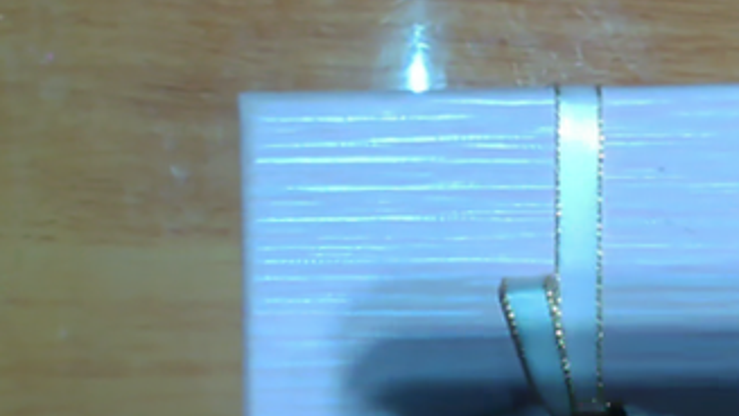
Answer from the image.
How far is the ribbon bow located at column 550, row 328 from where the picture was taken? 268 millimeters
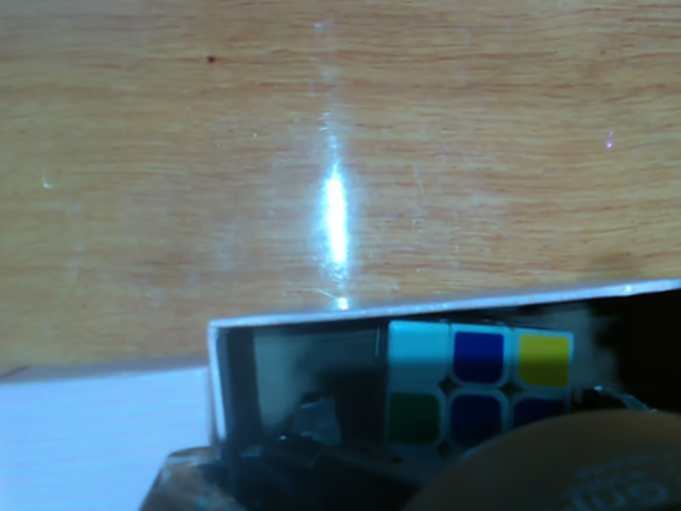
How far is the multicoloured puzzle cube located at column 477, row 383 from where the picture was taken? 181 millimeters
